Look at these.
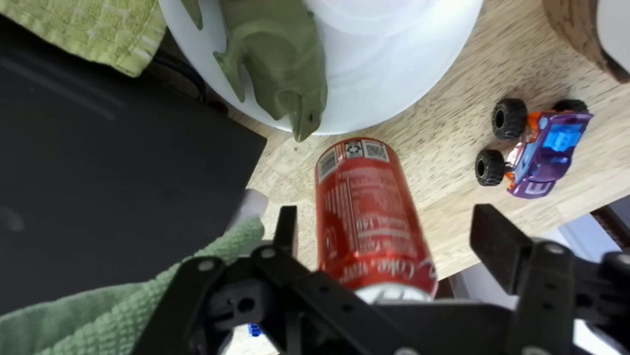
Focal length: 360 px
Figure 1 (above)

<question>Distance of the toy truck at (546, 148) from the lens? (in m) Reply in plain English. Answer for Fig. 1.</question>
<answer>The toy truck at (546, 148) sits about 0.227m away.</answer>
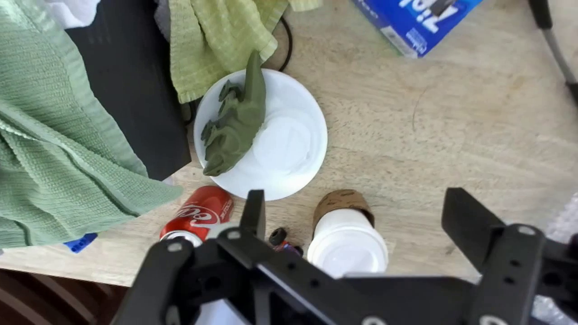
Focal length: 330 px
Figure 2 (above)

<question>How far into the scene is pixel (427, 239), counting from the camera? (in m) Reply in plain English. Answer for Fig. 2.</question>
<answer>0.497m.</answer>
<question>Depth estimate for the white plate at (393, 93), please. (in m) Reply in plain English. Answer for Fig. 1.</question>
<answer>Estimated at 0.230m.</answer>
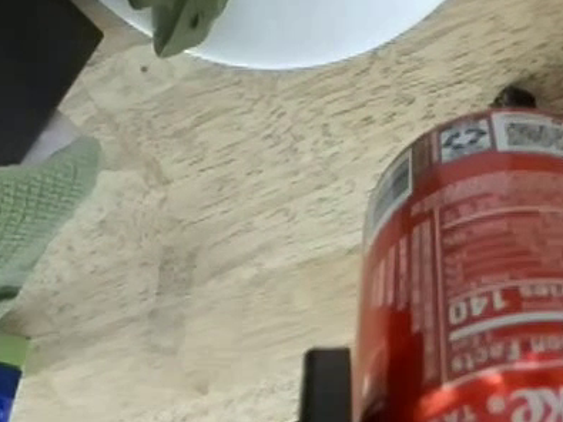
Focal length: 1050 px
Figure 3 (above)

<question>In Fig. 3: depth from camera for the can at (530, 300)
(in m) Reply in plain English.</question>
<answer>Maybe 0.144m.</answer>
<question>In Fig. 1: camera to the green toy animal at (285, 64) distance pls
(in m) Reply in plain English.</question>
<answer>Looks like 0.188m.</answer>
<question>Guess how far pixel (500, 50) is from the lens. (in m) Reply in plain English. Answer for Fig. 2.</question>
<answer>0.398m, roughly.</answer>
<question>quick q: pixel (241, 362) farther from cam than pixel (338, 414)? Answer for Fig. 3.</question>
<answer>yes</answer>
